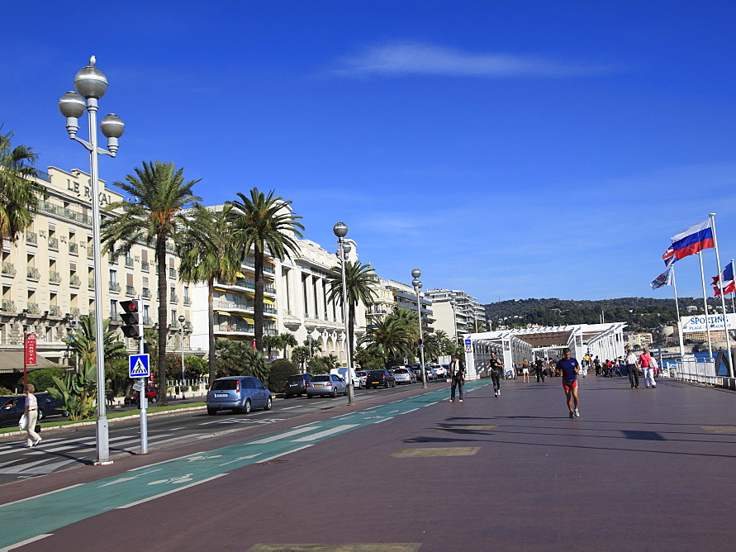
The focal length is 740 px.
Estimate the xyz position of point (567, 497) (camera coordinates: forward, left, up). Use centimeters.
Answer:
(803, -218, -242)

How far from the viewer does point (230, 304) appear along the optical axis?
77.4 m

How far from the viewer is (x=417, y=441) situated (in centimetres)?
1476

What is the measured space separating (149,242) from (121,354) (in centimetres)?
1259

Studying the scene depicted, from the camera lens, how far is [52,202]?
5588cm

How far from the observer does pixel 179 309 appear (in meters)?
71.5

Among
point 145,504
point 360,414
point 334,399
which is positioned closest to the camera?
point 145,504

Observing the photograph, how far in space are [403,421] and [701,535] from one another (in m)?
14.7

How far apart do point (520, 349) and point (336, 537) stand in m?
72.3

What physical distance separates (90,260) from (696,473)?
5690 centimetres

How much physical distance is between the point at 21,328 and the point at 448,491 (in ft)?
160

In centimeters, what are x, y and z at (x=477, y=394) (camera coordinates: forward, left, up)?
(3439, -513, -554)

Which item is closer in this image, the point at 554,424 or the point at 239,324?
the point at 554,424

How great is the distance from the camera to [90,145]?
15.9 metres

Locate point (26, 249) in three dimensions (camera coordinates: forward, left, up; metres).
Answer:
(51.88, 24.06, 1.89)

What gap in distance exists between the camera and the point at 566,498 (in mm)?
7986

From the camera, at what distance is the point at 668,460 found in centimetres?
1036

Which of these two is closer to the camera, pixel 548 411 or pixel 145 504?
pixel 145 504

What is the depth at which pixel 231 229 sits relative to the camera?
49.4 meters

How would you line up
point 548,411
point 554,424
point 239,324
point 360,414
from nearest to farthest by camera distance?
1. point 554,424
2. point 548,411
3. point 360,414
4. point 239,324

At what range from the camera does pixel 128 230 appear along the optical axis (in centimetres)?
3925

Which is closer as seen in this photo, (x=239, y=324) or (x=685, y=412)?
(x=685, y=412)

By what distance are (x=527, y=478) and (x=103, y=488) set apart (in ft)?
21.4
